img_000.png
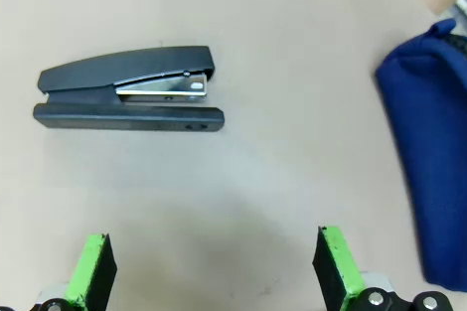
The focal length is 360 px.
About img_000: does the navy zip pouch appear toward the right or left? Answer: right
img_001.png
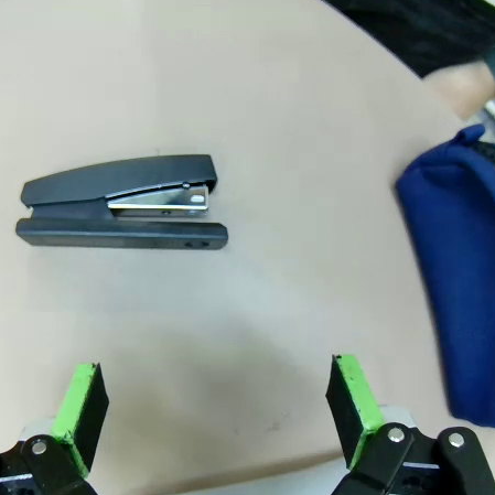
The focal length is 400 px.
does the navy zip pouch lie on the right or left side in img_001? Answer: right
